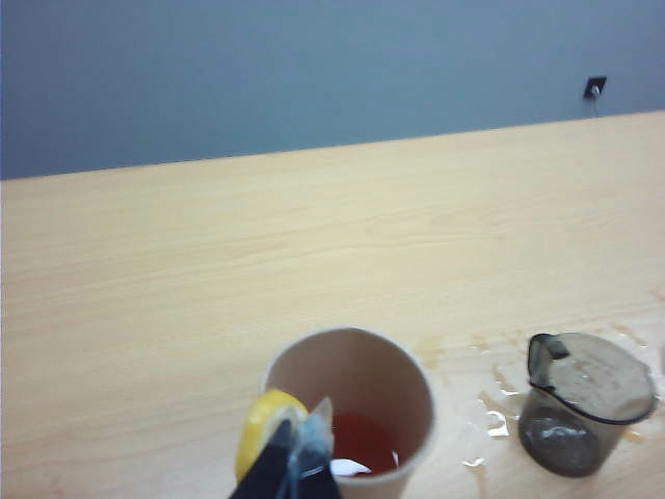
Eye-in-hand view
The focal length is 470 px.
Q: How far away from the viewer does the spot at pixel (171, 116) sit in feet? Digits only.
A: 4.4
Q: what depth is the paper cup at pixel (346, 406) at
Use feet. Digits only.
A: 0.8
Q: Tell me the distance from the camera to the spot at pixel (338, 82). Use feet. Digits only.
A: 4.8
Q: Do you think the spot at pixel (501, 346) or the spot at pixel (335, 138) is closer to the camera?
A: spot at pixel (501, 346)
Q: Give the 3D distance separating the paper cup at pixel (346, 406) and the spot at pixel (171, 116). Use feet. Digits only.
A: 4.2
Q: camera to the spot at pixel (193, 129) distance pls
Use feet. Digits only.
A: 4.5
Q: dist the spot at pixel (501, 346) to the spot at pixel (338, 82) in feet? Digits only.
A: 4.2
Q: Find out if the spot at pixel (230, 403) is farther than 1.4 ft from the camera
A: No.
